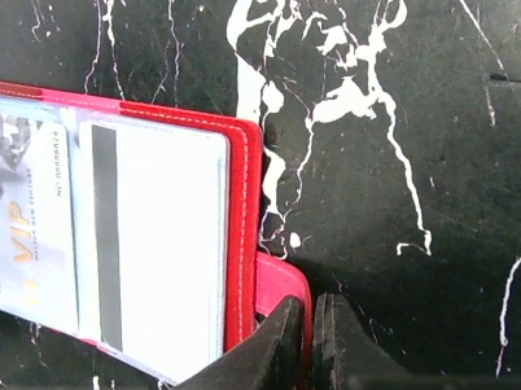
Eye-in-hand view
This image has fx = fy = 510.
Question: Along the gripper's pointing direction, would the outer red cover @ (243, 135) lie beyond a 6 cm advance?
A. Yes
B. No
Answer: B

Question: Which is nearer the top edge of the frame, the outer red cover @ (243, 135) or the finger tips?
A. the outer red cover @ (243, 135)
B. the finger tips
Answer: A

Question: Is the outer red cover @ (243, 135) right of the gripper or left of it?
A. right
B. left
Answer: B

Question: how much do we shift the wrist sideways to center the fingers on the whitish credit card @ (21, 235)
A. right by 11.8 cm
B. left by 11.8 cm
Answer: B

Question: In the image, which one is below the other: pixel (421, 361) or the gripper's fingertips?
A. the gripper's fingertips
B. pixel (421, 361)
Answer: B

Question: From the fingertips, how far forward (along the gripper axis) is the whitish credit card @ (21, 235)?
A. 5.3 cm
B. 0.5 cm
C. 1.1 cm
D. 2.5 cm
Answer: A

